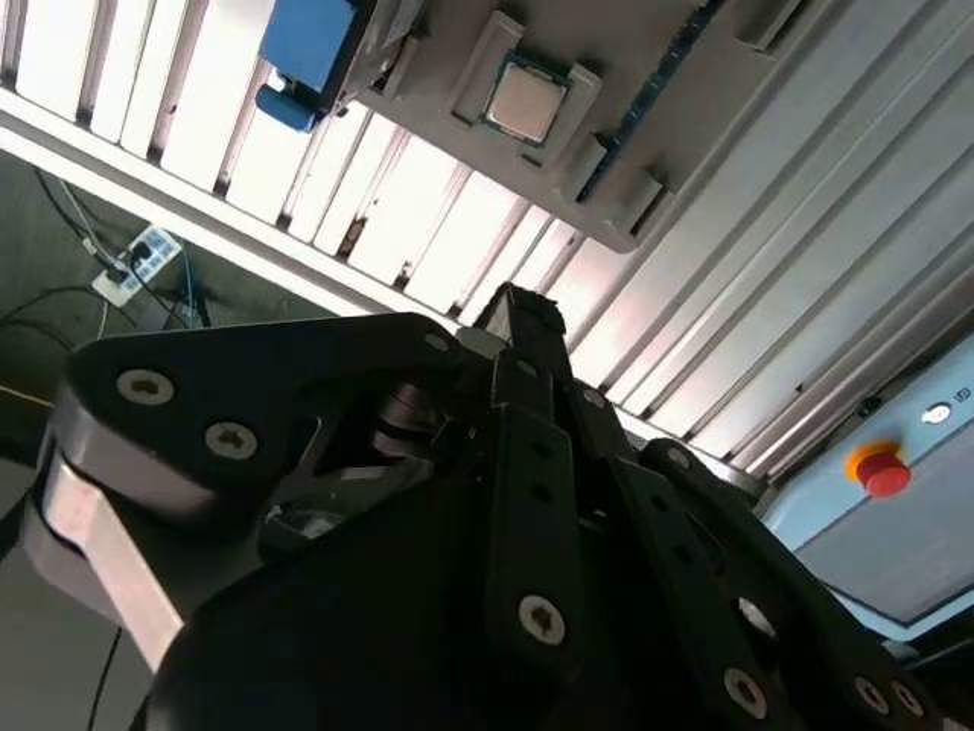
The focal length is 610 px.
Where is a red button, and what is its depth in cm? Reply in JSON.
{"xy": [884, 475], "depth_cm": 39.0}
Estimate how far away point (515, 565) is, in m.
0.070
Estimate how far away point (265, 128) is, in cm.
33.9
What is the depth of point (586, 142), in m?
0.328
